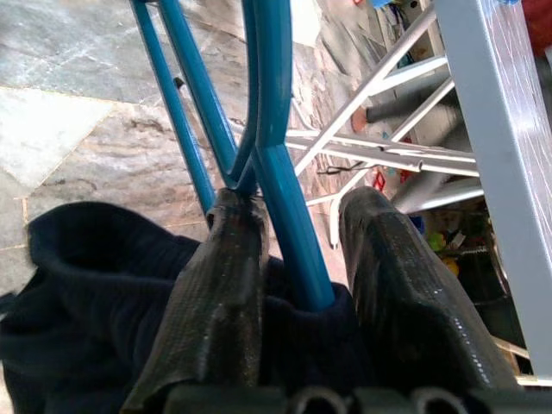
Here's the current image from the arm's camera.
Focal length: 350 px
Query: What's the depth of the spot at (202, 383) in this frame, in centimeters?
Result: 6.2 cm
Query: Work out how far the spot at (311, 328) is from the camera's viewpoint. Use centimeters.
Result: 7.2 cm
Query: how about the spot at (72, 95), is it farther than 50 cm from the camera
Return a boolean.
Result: True
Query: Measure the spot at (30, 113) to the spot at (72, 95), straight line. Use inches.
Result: 3.8 in
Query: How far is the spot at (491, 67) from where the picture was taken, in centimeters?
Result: 39.0 cm
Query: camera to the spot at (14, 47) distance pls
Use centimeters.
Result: 70.8 cm
